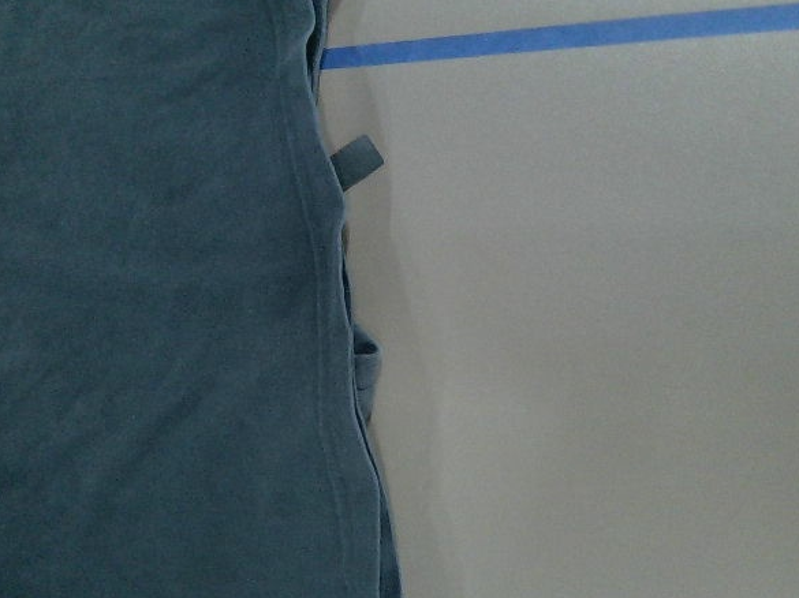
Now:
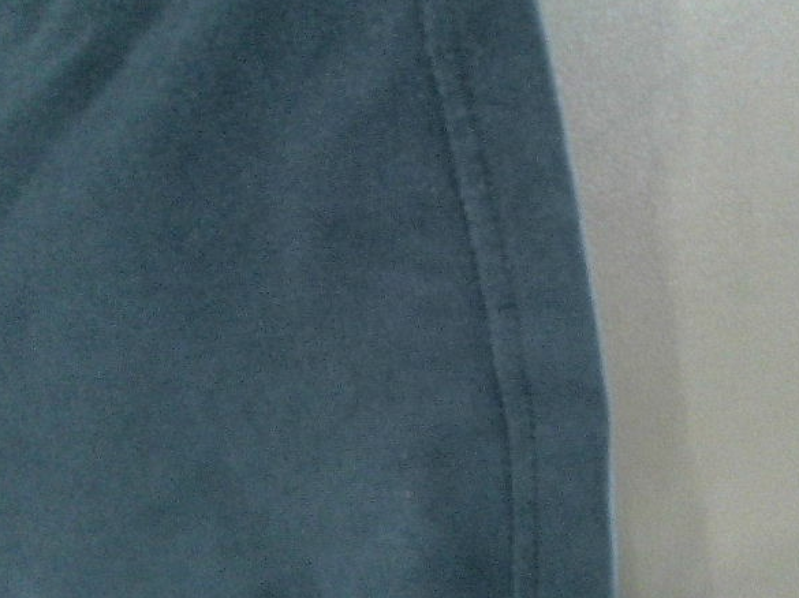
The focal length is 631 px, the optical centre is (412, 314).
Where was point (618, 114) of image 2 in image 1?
[406, 463]
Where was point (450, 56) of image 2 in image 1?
[329, 437]
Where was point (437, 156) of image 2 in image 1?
[323, 476]
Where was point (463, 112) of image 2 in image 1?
[334, 460]
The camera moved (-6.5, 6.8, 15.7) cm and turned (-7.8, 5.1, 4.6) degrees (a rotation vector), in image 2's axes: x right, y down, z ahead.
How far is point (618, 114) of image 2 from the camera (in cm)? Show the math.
In image 1: (406, 463)
Lens distortion: small
Corrected for the turn = (406, 463) rotated by (7.8, -5.1, -4.6) degrees = (359, 377)
Parallax in y = 377 − 114 = 263 px
Pixels from centre = 377 − 314 = 63 px
Depth = (focal length × move down − pixels from centre × move ahead) ÷ parallax = (631 × 6.8 − 63 × 15.7) ÷ 263 = (4290.8 − 989.1) ÷ 263 = 3301.7 ÷ 263 = 12.6 cm
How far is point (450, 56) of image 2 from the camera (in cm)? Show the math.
In image 1: (329, 437)
Lens distortion: small
Corrected for the turn = (329, 437) rotated by (7.8, -5.1, -4.6) degrees = (280, 359)
Parallax in y = 359 − 56 = 303 px
Pixels from centre = 359 − 314 = 45 px
Depth = (focal length × move down − pixels from centre × move ahead) ÷ parallax = (631 × 6.8 − 45 × 15.7) ÷ 303 = (4290.8 − 706.5) ÷ 303 = 3584.3 ÷ 303 = 11.8 cm
